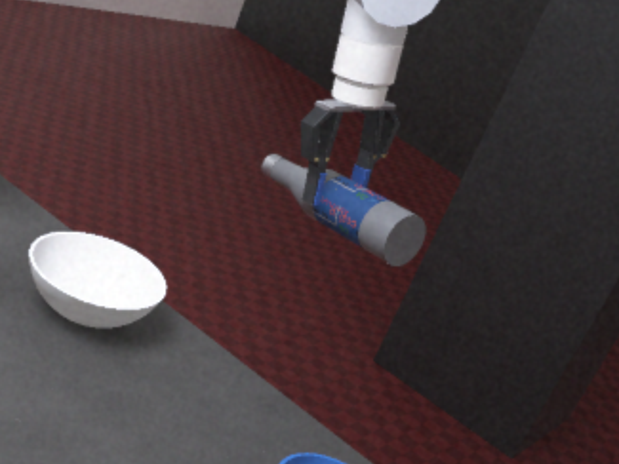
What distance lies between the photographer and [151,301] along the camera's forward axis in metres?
1.009

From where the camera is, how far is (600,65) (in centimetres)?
239.4

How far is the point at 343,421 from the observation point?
2.484 meters

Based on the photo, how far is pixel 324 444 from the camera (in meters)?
0.965

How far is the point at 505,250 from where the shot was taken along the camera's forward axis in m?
2.567

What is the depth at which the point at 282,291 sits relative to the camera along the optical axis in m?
2.966

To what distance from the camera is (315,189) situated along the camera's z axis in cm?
118.0

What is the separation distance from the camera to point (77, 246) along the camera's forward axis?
103.9cm
